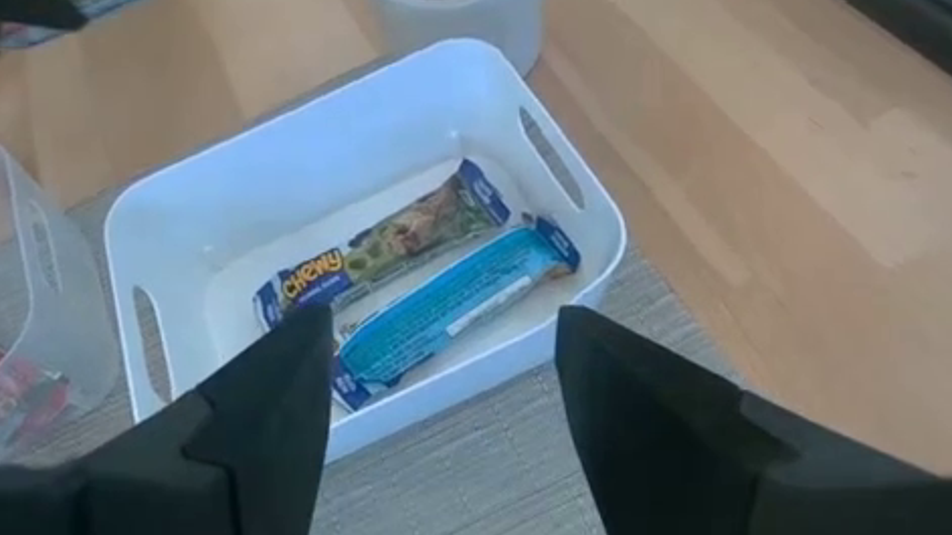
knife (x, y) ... not in the image
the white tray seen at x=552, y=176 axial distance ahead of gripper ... 181 mm
